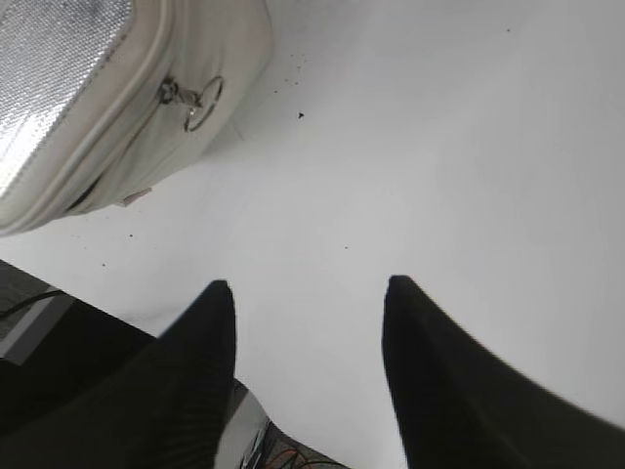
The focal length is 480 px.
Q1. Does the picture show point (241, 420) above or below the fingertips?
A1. below

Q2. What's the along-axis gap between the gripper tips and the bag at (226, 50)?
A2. 15.7 centimetres

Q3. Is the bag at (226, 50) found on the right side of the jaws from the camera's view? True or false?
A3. false

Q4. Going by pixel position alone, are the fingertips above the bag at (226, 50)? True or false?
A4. false

